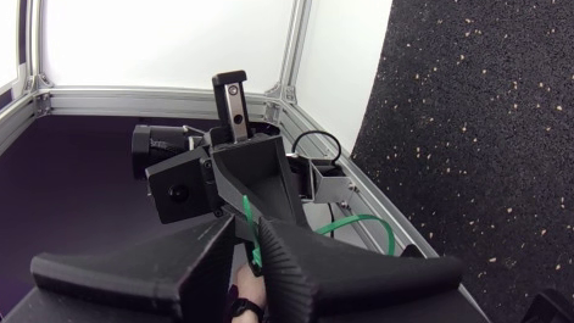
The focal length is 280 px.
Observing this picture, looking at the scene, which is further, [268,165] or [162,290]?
[268,165]

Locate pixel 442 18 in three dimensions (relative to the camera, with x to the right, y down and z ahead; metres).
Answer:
(0.225, -0.191, 0.304)

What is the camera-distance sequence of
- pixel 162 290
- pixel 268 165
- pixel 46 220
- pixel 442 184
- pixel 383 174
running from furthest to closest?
pixel 46 220 > pixel 383 174 > pixel 442 184 > pixel 268 165 > pixel 162 290

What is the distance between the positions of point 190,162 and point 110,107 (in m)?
0.62

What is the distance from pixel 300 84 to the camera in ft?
2.49

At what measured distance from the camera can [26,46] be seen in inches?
17.18

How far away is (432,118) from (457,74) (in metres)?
0.07

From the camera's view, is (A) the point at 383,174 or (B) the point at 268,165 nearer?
(B) the point at 268,165

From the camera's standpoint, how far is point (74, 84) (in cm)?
58.4

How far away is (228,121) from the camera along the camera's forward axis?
0.19 meters

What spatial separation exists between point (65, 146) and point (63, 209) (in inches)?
35.83

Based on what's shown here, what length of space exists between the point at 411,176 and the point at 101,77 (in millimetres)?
767

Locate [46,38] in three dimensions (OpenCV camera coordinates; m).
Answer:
(-0.638, -0.332, 0.480)

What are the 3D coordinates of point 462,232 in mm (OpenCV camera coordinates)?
(225, 90, 293)

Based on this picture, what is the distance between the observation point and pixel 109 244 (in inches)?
53.82

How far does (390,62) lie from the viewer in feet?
1.36

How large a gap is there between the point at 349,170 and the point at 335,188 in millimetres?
42

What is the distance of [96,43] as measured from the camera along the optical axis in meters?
0.56

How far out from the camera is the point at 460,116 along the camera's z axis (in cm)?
30.1

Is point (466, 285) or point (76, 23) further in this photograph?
point (76, 23)

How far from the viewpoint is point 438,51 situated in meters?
0.32

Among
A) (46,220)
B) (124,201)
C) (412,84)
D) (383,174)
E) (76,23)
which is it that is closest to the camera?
(412,84)

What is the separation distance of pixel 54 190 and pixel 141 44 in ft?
5.54
